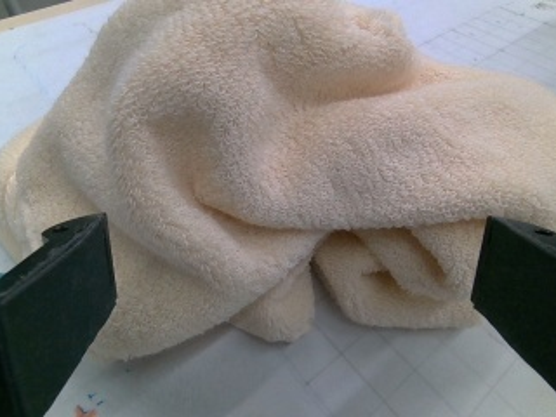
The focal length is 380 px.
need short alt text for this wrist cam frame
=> Rumpled fluffy fabric between gripper fingers
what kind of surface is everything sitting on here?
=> It's a white surface with faint grid lines and a few colored marks.
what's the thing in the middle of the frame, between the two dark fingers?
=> It's a crumpled cream-colored towel.
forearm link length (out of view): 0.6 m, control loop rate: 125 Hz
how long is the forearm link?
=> 0.6 m
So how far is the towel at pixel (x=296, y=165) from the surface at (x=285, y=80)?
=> 2.9 centimeters
